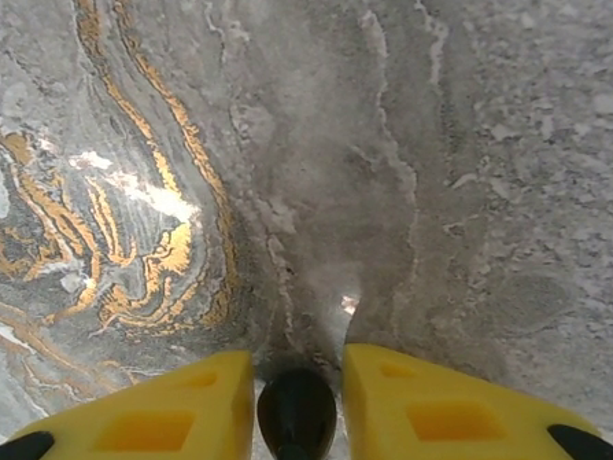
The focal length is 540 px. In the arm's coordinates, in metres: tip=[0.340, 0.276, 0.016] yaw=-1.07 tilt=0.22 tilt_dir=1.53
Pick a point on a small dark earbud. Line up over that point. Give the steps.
Small dark earbud: pixel (295, 422)
Where the gripper would land: (298, 371)
Gap right in the image ~ 0.001 m
Gap up in the image ~ -0.003 m
Image right, in the arm's axes = (cos(yaw), sin(yaw)) = (cos(-1.07), sin(-1.07)) = (0.480, -0.877)
Image up, in the arm's axes = (-sin(yaw), cos(yaw)) = (0.877, 0.480)
Move = gap right * image right + gap up * image up = 0.001 * (0.480, -0.877) + (-0.003) * (0.877, 0.480) = (-0.002, -0.002) m
New position = tip + move = (0.340, 0.276) + (-0.002, -0.002) = (0.338, 0.274) m
Distance to move = sqrt((-0.002)**2 + (-0.002)**2) = 0.003 m
Already lined up (within 0.02 m)? 0.003 < 0.02, so yes
